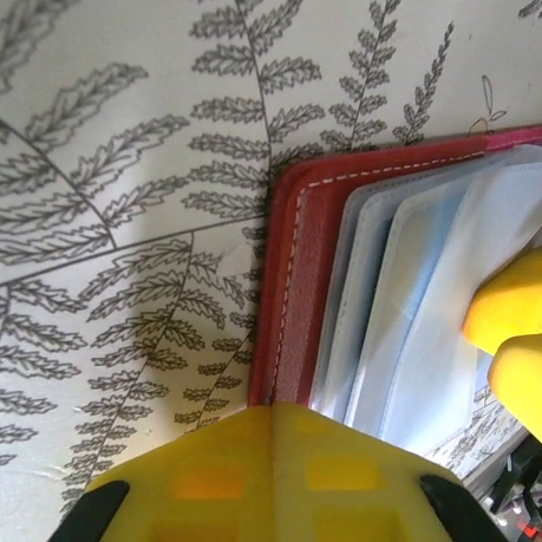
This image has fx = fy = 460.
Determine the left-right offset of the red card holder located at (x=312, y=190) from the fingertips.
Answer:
0.6 cm right
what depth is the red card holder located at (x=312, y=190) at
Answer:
7.3 cm
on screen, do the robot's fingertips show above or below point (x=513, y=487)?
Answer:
above
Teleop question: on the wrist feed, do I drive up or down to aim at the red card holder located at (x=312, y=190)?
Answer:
up
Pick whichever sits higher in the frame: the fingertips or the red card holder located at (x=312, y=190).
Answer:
the red card holder located at (x=312, y=190)
